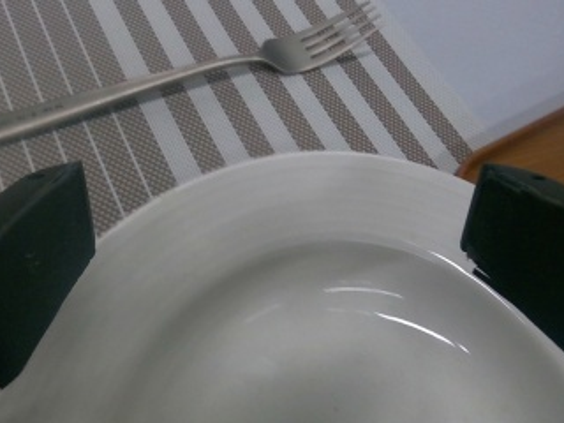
Input: what is distance between the metal fork at (145, 83) and the plate at (321, 291)
Give it in centimeters.
Output: 11.9
Input: The metal fork at (145, 83) is how far from the camera? Give it in centimeters.
Output: 16.8
Input: depth from camera for the plate at (321, 291)
Give it in centimeters.
Output: 13.7
Input: From this vantage point, how far off is the spot at (393, 46)? Give it in centimeters.
Output: 21.1
Input: I want to know how far the spot at (307, 145) is from the camera. Give it in centimeters.
Output: 17.5
Input: How far back from the lens is the spot at (286, 67)? Give it in centimeters.
Output: 18.9
